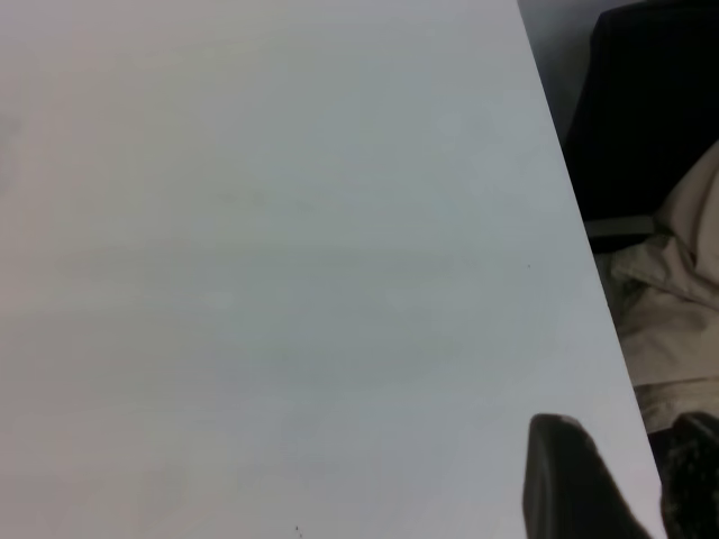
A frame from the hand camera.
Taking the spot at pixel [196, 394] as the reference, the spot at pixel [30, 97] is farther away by 10.6 centimetres.
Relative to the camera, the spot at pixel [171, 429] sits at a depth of 44.0 centimetres.
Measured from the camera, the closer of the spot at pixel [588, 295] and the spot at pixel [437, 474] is the spot at pixel [437, 474].
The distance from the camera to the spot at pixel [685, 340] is 66.7 centimetres.
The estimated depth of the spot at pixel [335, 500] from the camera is 43.1 centimetres.
